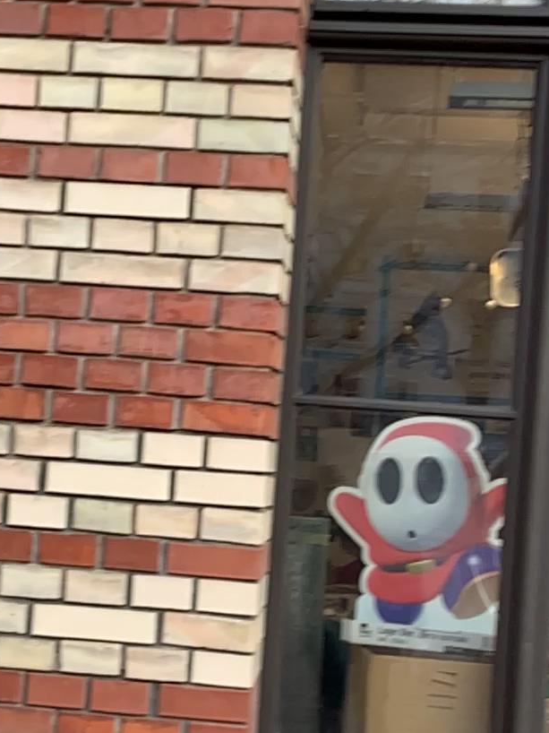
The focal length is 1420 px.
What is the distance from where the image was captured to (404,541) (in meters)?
3.18

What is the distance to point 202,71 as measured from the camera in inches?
110

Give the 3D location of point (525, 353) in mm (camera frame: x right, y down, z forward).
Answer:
(522, -26, 3000)

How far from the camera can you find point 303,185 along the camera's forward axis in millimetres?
2998

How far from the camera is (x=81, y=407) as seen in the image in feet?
9.18

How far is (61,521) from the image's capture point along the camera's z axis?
2789mm

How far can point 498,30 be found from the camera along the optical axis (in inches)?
119

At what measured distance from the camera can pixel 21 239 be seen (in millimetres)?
2821

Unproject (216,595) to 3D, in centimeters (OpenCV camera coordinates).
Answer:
(-11, 45, 276)

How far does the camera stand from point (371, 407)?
3.04m

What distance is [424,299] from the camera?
3052 mm
